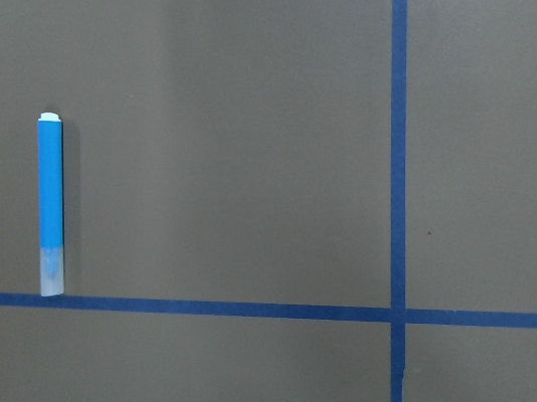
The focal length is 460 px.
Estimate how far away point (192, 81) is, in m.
0.337
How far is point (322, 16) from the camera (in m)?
0.324
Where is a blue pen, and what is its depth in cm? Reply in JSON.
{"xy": [49, 126], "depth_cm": 33.8}
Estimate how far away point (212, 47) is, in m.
0.335
